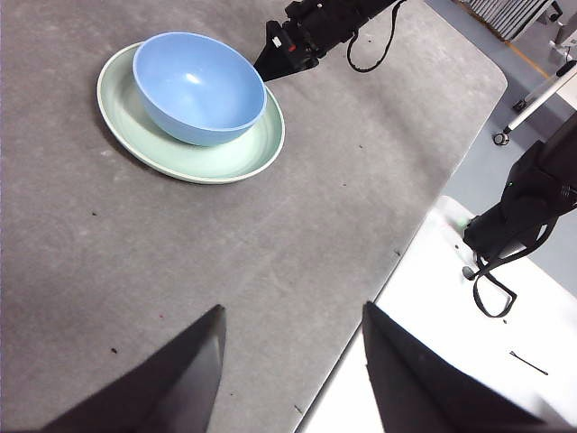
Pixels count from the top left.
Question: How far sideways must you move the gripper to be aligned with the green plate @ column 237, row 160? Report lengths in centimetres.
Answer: 6.6 left

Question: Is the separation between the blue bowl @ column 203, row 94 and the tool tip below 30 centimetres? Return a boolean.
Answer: false

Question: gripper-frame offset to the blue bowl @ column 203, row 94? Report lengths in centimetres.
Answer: 10.9 left; 3.8 up; 39.6 forward

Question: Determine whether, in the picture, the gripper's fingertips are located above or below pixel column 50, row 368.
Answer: above

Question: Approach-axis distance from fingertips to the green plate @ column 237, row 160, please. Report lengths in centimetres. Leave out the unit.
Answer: 34.6

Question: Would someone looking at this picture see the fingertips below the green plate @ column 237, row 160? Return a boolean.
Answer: true

